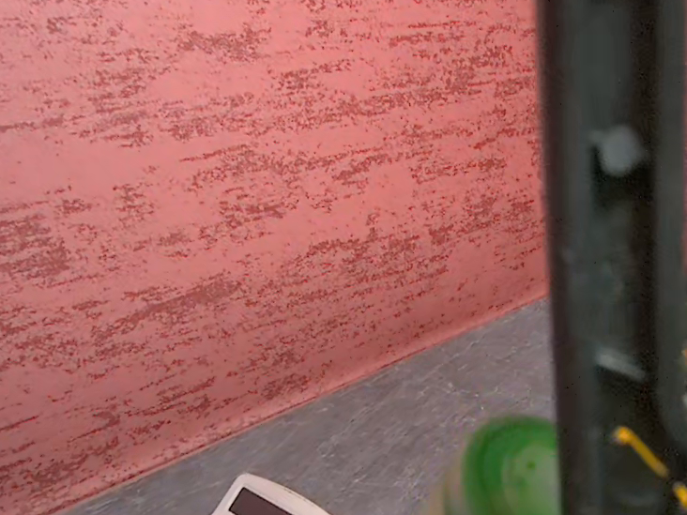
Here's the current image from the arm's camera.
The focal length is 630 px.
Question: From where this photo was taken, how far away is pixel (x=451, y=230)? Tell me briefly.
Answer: The camera sees pixel (x=451, y=230) at a depth of 30.4 in.

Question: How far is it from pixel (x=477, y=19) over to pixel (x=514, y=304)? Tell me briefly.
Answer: Straight-line distance, pixel (x=477, y=19) to pixel (x=514, y=304): 13.2 in.

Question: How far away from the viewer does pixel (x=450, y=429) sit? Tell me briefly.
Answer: The z-distance from the camera to pixel (x=450, y=429) is 23.0 in.

